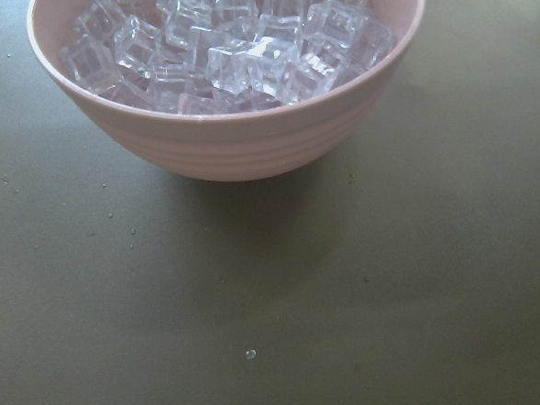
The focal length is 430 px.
The point at x=367, y=353 is how far from the camera? Give it in centimeters. Return JSON.
=> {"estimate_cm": 21.5}
What is the Euclidean distance between the point at x=89, y=178 and the point at x=534, y=164? Give it in centimeters. Return JSON.
=> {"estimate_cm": 29.0}
Tell which is farther away: the point at x=94, y=126 or the point at x=337, y=251. Return JSON.
=> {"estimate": "point at x=94, y=126"}
I'm trying to figure out how much farther back the point at x=89, y=178 is than the point at x=2, y=308. Any idea? Give it in centimeters. Return JSON.
=> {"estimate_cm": 4.6}
Distance from the point at x=367, y=353 to the point at x=2, y=308? Give it in centimeters. Return JSON.
=> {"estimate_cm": 19.9}
For this image, determine the depth of the point at x=424, y=246. Give it in centimeters. Return JSON.
=> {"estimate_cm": 24.6}
